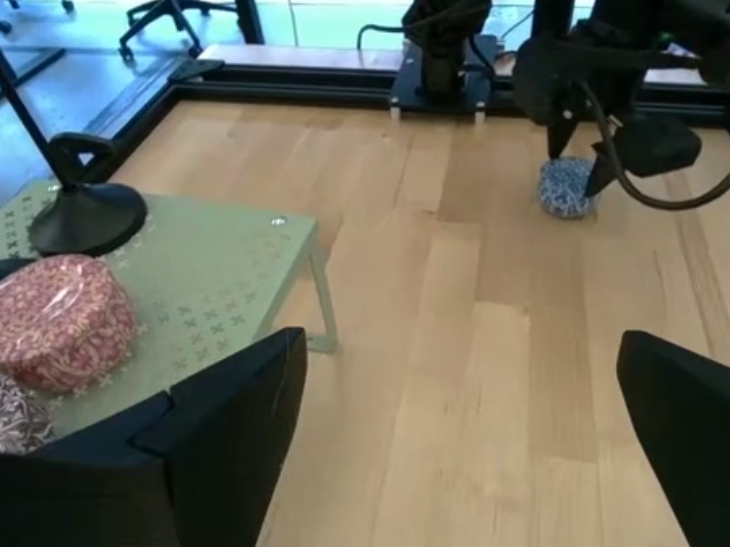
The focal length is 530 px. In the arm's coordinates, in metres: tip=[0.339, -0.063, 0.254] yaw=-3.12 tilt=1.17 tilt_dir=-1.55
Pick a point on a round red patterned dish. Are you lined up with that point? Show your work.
Round red patterned dish: pixel (52, 320)
Where the gripper would land if lowered straight down: below the image
Error right in the image ~ -0.171 m
Error up in the image ~ 0.084 m
Image right, in the arm's axes = (cos(yaw), sin(yaw)) = (cos(-3.12), sin(-3.12)) = (-1.000, -0.022)
Image up, in the arm's axes = (-sin(yaw), cos(yaw)) = (0.022, -1.000)
Move = error right * image right + error up * image up = -0.171 * (-1.000, -0.022) + 0.084 * (0.022, -1.000) = (0.173, -0.080) m
New position = tip + move = (0.339, -0.063) + (0.173, -0.080) = (0.512, -0.143) m
Distance to move = sqrt(0.173**2 + (-0.080)**2) = 0.191 m
Lined up (within 0.02 m)? 0.191 >= 0.02, so no
